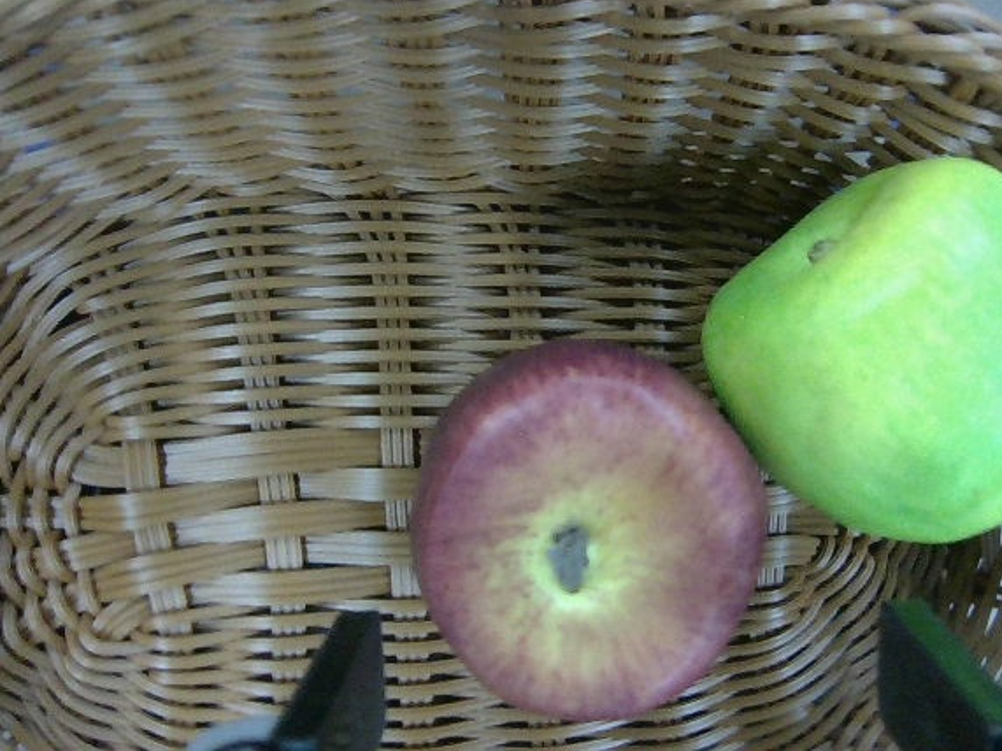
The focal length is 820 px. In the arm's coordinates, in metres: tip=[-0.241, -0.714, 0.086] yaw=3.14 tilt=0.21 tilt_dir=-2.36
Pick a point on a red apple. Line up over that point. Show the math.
Red apple: at (588, 527)
Where the gripper would land: (625, 623)
Offset right in the picture ≈ -0.008 m
Offset up in the picture ≈ 0.020 m
Picture right, in the arm's axes = (cos(yaw), sin(yaw)) = (cos(3.14), sin(3.14)) = (-1.000, 0.002)
Picture up, in the arm's axes = (-sin(yaw), cos(yaw)) = (-0.002, -1.000)
Move = offset right · picture right + offset up · picture up = -0.008 · (-1.000, 0.002) + 0.020 · (-0.002, -1.000) = (0.008, -0.020) m
New position = tip + move = (-0.241, -0.714) + (0.008, -0.020) = (-0.233, -0.734) m
Length of the move = √(0.008² + (-0.020)²) = 0.022 m
Lined up to begin with (within 0.02 m)? 0.022 ≥ 0.02, so no
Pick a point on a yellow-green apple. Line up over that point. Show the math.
Yellow-green apple: at (913, 350)
Where the gripper would land: (625, 623)
Offset right in the picture ≈ 0.058 m
Offset up in the picture ≈ 0.052 m
Picture right, in the arm's axes = (cos(yaw), sin(yaw)) = (cos(3.14), sin(3.14)) = (-1.000, 0.002)
Picture up, in the arm's axes = (-sin(yaw), cos(yaw)) = (-0.002, -1.000)
Move = offset right · picture right + offset up · picture up = 0.058 · (-1.000, 0.002) + 0.052 · (-0.002, -1.000) = (-0.058, -0.052) m
New position = tip + move = (-0.241, -0.714) + (-0.058, -0.052) = (-0.299, -0.766) m
Length of the move = √((-0.058)² + (-0.052)²) = 0.078 m
Lined up to begin with (within 0.02 m)? 0.078 ≥ 0.02, so no
